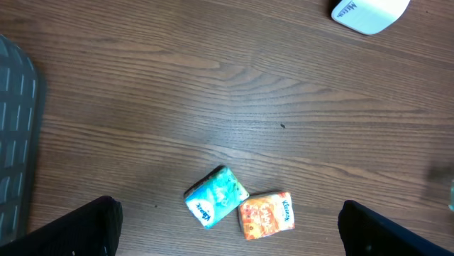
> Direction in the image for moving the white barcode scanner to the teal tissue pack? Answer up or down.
down
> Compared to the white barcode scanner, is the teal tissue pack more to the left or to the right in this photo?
left
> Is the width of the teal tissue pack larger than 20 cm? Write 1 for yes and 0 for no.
0
